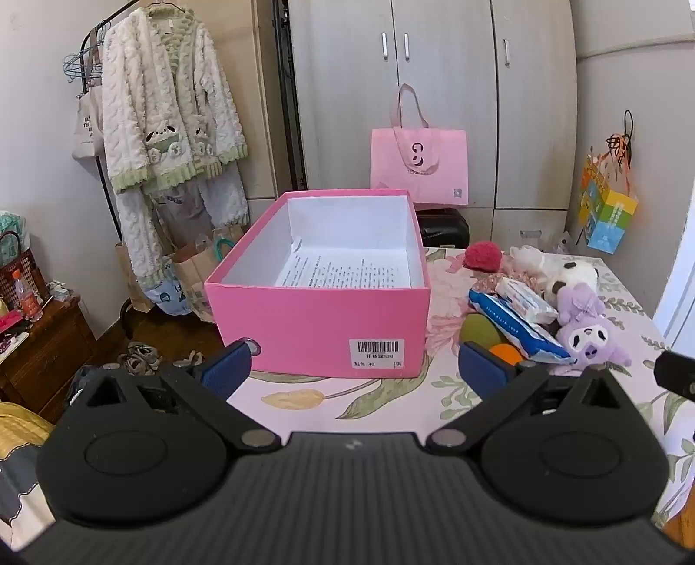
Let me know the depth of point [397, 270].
50.0cm
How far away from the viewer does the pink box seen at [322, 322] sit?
28.3cm
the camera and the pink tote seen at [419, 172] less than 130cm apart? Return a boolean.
true
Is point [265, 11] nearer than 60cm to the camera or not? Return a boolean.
false
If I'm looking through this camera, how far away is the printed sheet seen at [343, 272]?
50.3cm
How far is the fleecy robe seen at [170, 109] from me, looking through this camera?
81.6cm
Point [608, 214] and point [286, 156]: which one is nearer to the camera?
point [608, 214]
